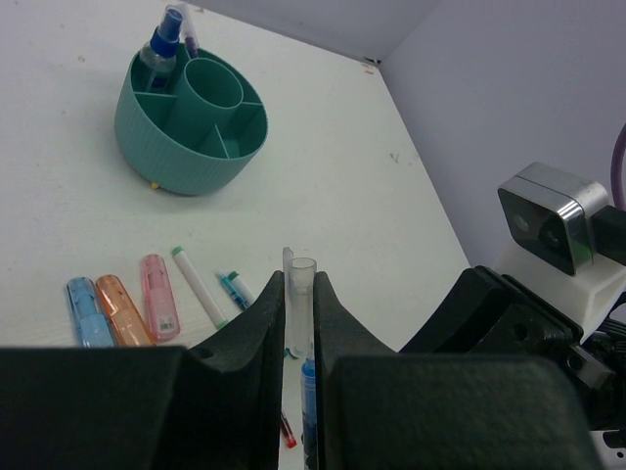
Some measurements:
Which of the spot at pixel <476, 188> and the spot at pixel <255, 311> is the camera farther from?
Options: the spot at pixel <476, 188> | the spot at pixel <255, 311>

the spot at pixel <476, 188>

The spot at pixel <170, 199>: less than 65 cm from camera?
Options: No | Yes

Yes

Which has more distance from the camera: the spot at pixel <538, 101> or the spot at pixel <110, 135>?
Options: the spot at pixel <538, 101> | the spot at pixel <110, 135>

the spot at pixel <538, 101>

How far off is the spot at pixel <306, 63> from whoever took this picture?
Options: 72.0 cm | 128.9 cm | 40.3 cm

72.0 cm

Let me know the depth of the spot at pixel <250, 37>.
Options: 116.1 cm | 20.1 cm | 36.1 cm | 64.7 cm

64.7 cm

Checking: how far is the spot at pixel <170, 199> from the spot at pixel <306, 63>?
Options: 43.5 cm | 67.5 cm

43.5 cm

